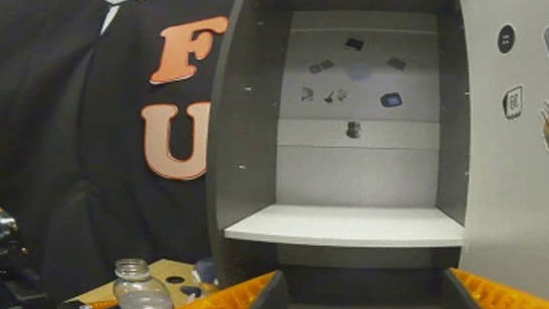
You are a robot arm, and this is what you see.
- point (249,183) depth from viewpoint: 50.9 centimetres
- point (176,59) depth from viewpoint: 90.1 centimetres
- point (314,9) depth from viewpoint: 63.5 centimetres
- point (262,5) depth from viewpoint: 48.9 centimetres
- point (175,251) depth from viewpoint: 88.0 centimetres
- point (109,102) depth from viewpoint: 95.3 centimetres
